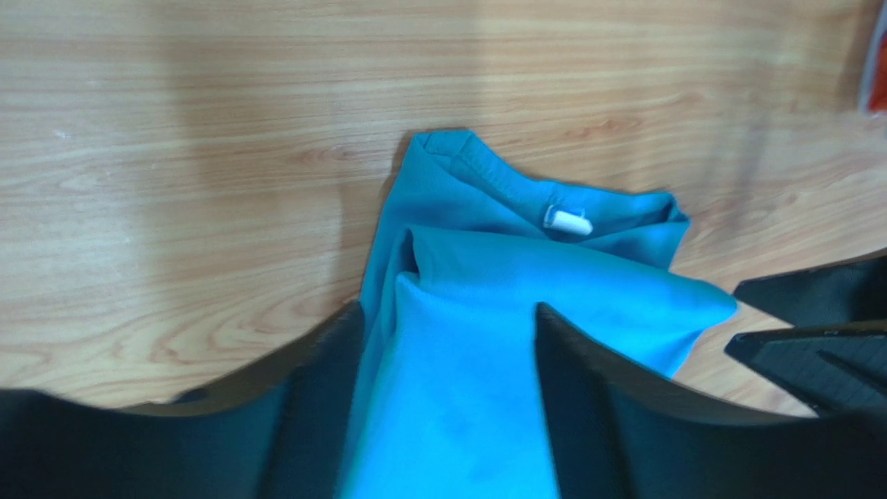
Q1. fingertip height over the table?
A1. 6.7 cm

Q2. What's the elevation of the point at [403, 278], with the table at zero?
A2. 3.5 cm

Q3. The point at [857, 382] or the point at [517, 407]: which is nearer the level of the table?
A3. the point at [517, 407]

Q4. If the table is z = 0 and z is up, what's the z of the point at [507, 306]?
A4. 4.1 cm

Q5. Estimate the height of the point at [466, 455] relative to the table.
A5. 4.2 cm

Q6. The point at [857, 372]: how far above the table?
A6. 12.6 cm

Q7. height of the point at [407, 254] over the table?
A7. 2.4 cm

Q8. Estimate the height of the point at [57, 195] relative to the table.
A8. 0.0 cm

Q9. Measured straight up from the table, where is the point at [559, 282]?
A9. 4.4 cm

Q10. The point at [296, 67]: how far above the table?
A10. 0.0 cm

